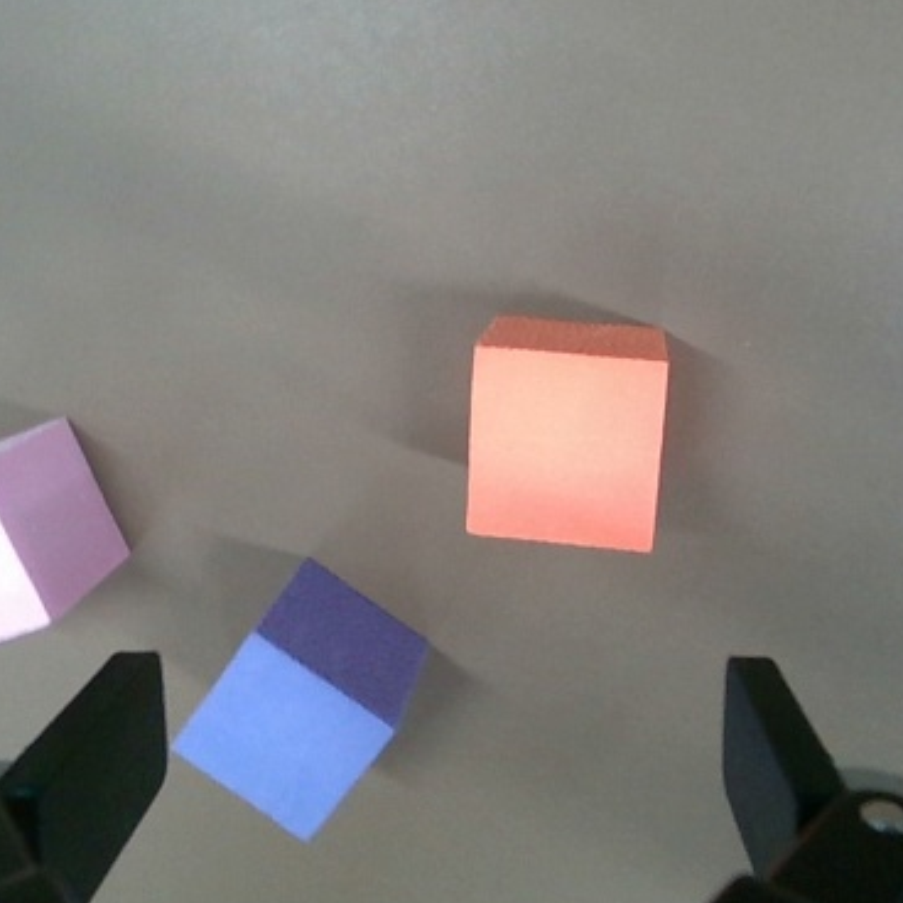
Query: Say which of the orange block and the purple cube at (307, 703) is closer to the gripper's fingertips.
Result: The orange block
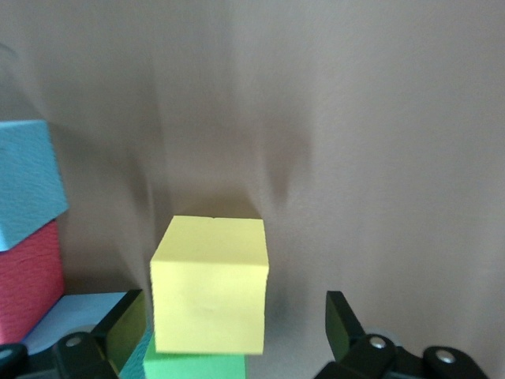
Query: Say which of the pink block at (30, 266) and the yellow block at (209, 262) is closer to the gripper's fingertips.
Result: The yellow block
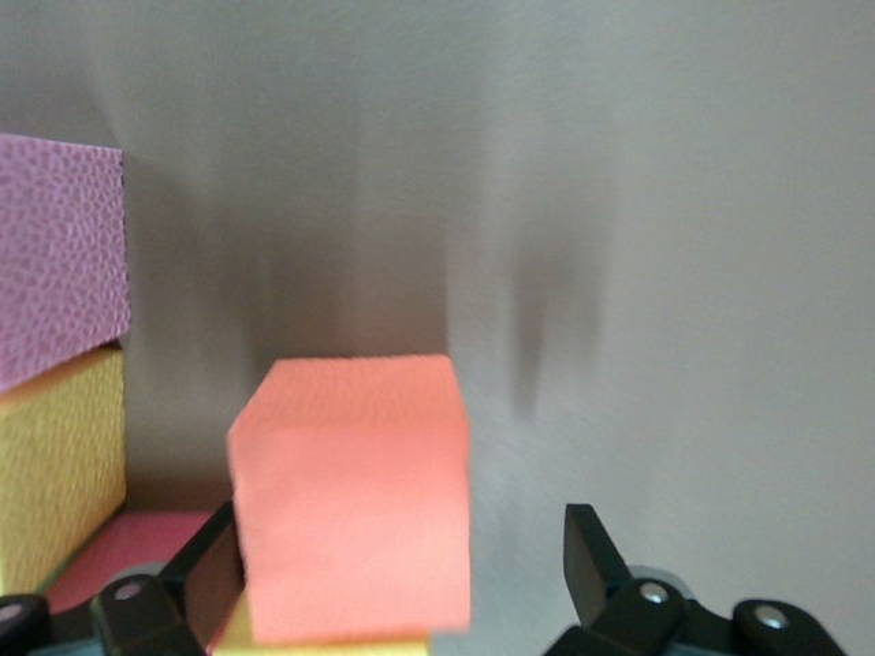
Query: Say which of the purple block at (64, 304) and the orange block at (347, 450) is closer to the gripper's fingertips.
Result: The orange block
